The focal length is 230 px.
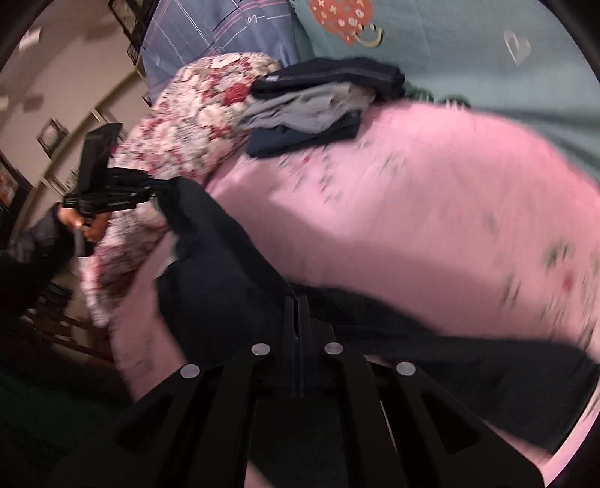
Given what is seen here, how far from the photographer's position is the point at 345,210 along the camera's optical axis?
0.315 meters

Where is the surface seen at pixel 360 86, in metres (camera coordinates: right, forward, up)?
(0.103, 0.295, 0.255)

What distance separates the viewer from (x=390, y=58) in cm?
32.0

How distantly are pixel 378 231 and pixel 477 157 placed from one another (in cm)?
20.0

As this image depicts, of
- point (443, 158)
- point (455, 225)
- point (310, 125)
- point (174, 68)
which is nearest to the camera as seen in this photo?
point (455, 225)

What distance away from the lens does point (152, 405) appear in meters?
0.048

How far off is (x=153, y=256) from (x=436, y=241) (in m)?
0.566

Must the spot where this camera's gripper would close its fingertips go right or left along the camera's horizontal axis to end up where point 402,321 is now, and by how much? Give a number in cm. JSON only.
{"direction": "right", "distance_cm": 10.6}

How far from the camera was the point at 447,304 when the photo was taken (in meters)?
0.200

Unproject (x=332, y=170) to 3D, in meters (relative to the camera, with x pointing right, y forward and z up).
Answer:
(0.059, 0.361, 0.124)

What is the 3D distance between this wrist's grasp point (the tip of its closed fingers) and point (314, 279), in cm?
15.7

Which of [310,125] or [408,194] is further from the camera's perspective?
[310,125]

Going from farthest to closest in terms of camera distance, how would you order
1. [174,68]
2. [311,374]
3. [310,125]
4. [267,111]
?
1. [174,68]
2. [267,111]
3. [310,125]
4. [311,374]

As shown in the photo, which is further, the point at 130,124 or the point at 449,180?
the point at 130,124

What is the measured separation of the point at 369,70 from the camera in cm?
27.1

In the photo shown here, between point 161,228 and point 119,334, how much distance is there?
0.923 ft

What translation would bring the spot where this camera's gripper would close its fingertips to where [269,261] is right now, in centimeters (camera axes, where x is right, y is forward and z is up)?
(-3.9, 19.9, 1.5)

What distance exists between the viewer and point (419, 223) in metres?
0.256

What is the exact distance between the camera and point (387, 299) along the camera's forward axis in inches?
9.18

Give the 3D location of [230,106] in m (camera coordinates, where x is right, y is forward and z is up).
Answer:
(-0.153, 0.456, 0.326)

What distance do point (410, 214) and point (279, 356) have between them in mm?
253

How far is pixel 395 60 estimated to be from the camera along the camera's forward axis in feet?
1.037

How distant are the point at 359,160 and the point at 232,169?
0.304 meters

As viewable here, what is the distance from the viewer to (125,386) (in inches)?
12.16

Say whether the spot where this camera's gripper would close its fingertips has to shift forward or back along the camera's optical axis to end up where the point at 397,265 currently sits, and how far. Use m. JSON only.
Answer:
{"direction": "forward", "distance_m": 0.118}

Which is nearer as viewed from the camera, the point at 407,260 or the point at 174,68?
the point at 407,260

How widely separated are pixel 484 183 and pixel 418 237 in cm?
13.3
